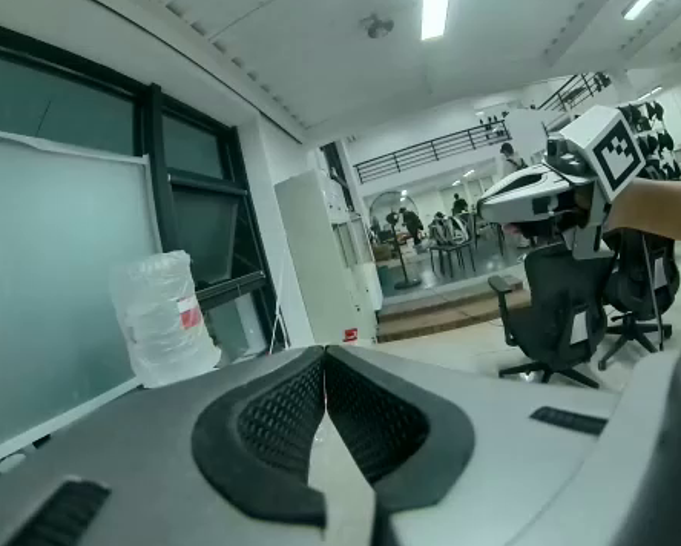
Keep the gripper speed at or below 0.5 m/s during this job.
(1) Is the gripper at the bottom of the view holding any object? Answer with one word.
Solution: No
(2) What depth does the camera see the point at (304, 100) at? [meters] Just the number.
Solution: 2.08
(3) Which object, the point at (200, 105) or the bottle near (163, 316), has more distance to the camera?
Solution: point at (200, 105)
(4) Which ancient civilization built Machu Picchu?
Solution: The Inca
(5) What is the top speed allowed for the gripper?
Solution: 0.5 m/s
(6) What's the distance to the point at (342, 72) from the camera position? [meters] Just the number.
Solution: 1.78
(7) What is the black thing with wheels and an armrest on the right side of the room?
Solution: An office chair
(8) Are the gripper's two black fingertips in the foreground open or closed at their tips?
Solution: The fingertips are closed, with their tips meeting.
